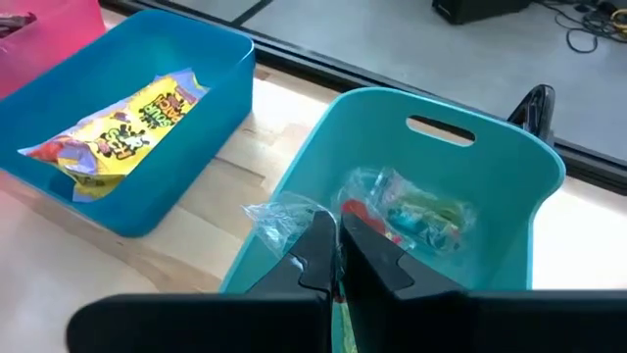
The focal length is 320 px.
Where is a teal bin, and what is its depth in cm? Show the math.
Pixel: (502, 173)
Edges: (316, 126), (532, 225)
Size in pixels = √((532 − 316)² + (225 − 126)²) = 238 px
Physical size ≈ 14.5 cm
Depth = focal length × physical size ÷ size in pixels = 320 × 14.5 ÷ 238 = 19.5 cm
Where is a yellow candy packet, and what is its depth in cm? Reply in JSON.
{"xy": [99, 150], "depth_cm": 22.3}
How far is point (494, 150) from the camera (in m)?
0.210
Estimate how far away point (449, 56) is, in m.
1.791
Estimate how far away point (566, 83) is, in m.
1.673
